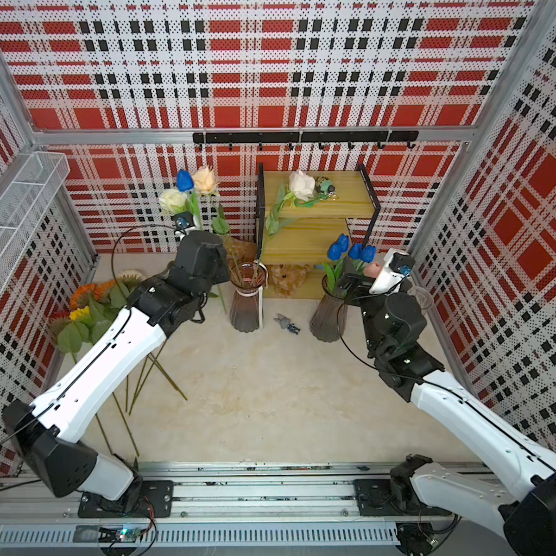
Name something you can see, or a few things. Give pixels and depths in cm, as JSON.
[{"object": "circuit board on rail", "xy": [107, 534], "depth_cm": 73.3}, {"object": "red daisy flower", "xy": [57, 320], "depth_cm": 100.8}, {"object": "small yellow daisy", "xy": [72, 316], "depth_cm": 100.8}, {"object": "black hook rail", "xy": [381, 137], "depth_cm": 90.8}, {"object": "green toy with lanyard", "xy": [324, 189], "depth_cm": 89.5}]
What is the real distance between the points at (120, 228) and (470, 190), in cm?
111.9
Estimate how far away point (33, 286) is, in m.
0.95
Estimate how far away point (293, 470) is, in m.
0.82
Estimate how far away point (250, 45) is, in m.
0.77
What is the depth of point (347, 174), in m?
1.02
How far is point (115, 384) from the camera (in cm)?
46.0
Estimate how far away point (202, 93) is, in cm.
84.8
